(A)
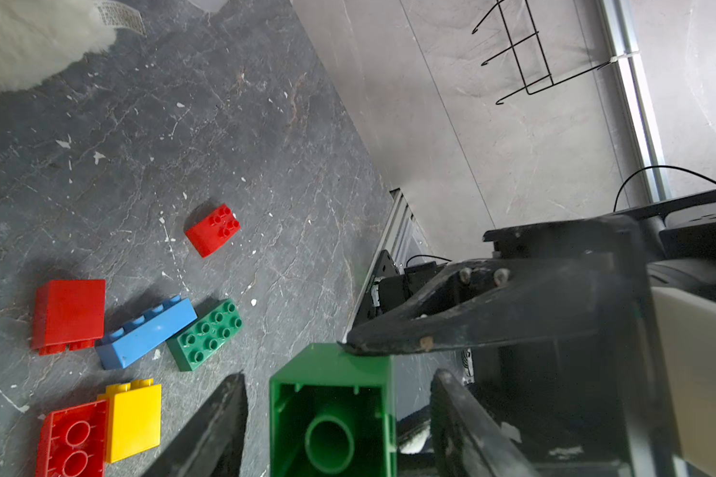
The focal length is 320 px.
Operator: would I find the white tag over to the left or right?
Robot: left
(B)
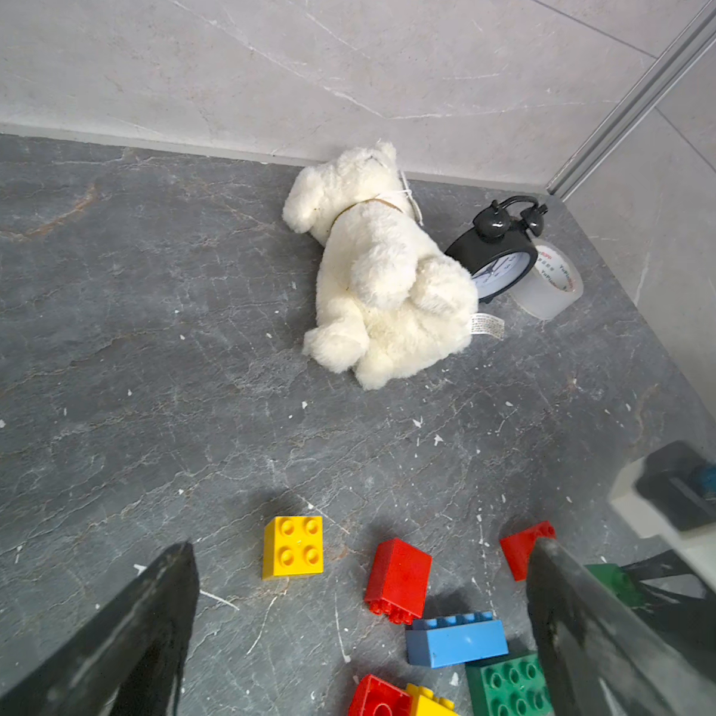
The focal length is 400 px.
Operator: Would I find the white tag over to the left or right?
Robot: right
